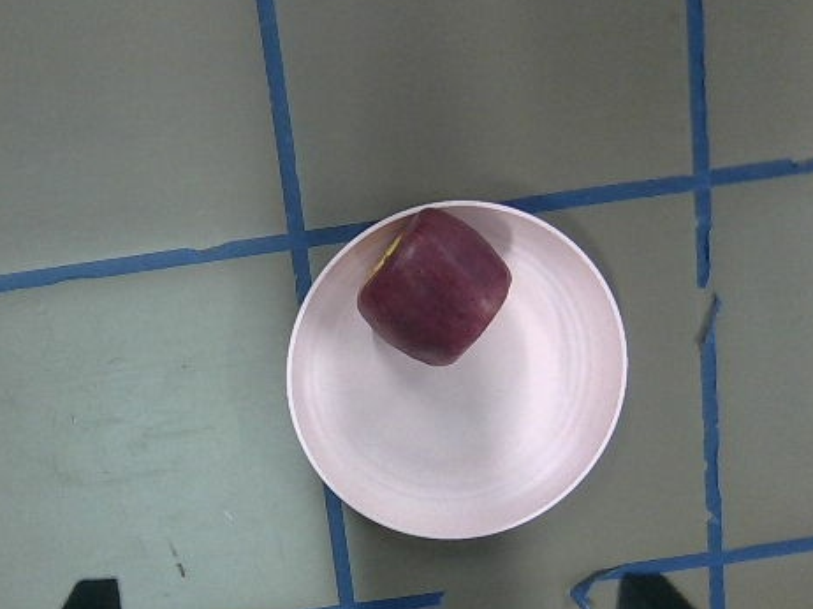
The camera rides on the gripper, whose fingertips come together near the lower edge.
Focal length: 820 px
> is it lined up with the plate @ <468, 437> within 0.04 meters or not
no
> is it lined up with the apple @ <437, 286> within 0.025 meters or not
no
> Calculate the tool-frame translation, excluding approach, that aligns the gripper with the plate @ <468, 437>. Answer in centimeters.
right by 7.8 centimeters; down by 5.6 centimeters
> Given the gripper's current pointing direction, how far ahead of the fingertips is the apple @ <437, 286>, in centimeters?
26.6 centimeters
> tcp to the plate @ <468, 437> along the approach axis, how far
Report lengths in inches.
13.3 inches
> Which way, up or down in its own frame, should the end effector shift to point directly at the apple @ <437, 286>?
up
